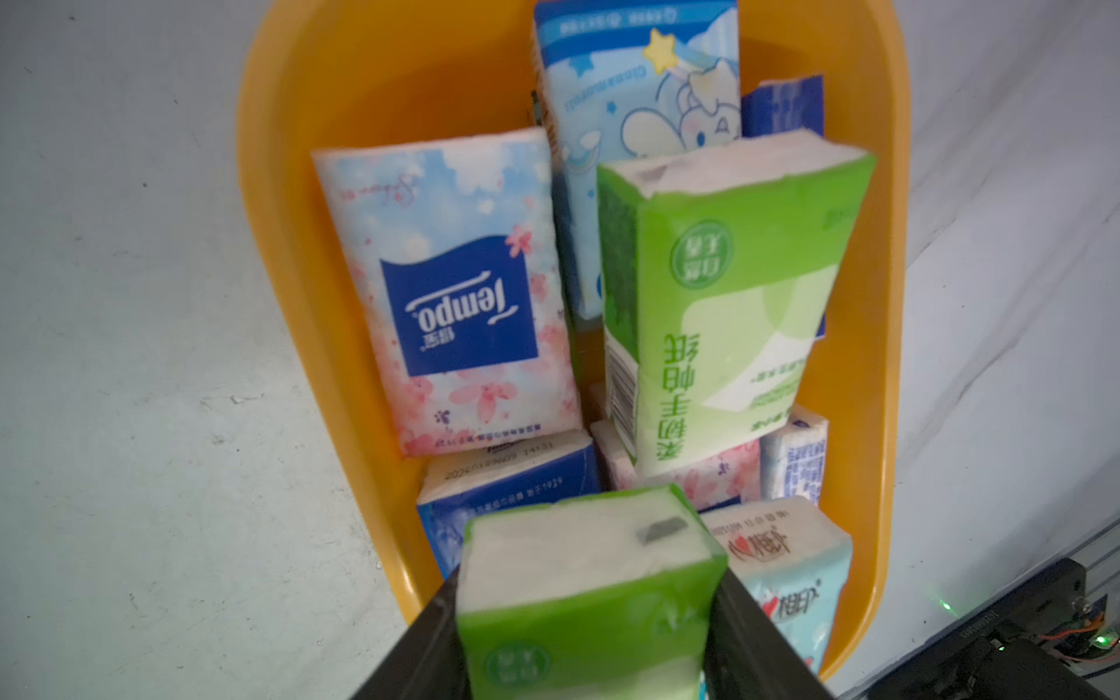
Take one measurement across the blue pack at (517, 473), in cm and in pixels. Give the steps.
Real size ≈ 4.9 cm
Edges: (423, 526), (588, 435)
Apparent size = √((588 − 423)² + (526 − 435)²) = 188 px
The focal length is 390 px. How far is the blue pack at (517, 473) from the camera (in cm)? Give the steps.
Distance = focal length × real size / apparent size = 390 × 4.9 / 188 = 10.2 cm
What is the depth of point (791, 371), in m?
0.096
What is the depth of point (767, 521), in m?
0.111
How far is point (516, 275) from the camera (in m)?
0.093
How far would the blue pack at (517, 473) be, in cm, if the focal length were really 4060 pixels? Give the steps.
Distance = focal length × real size / apparent size = 4060 × 4.9 / 188 = 105.8 cm
